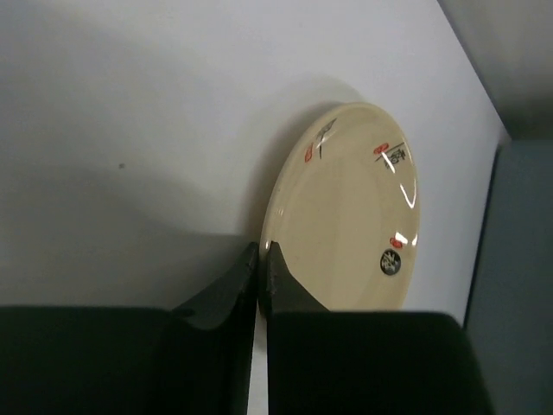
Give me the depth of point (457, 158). ~354 mm
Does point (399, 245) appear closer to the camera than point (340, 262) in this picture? no
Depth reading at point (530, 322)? ~442 mm
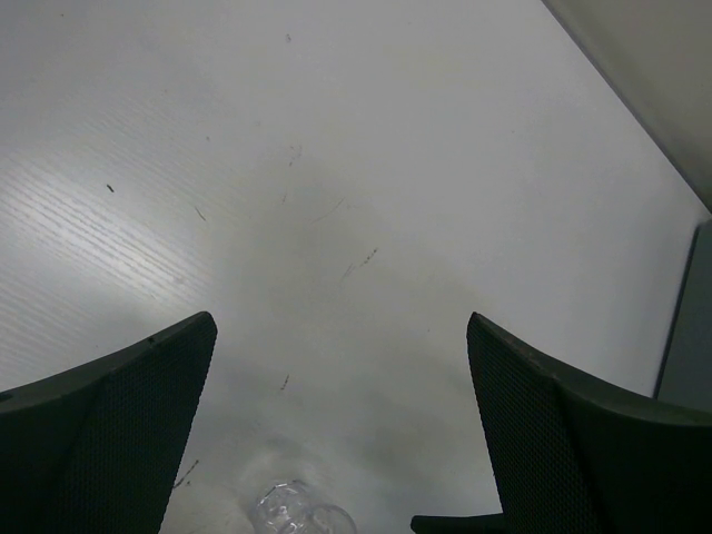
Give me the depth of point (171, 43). ~319 mm
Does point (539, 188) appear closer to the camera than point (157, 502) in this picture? no
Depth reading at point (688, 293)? ~610 mm
